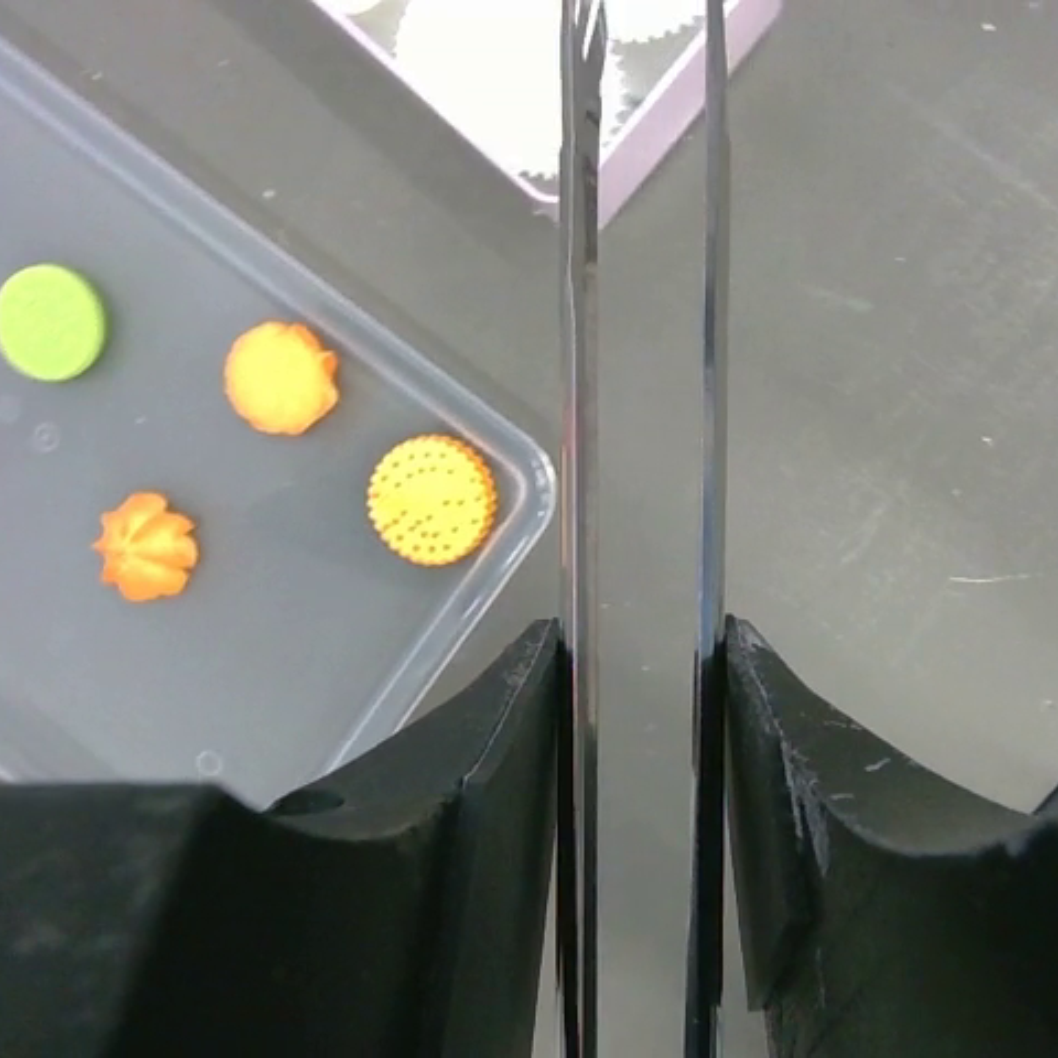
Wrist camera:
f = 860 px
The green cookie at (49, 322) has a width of 2 inches.
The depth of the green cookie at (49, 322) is 13 inches.
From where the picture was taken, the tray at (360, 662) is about 14 inches away.
